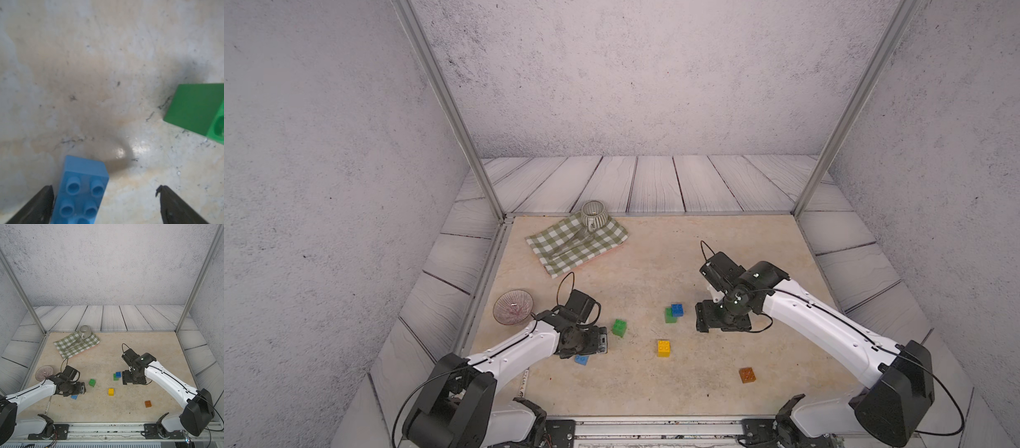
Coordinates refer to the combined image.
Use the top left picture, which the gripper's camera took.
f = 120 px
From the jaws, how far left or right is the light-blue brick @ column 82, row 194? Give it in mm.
Roughly 14 millimetres to the left for the light-blue brick @ column 82, row 194.
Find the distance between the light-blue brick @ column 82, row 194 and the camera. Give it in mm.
I'd say 84 millimetres.
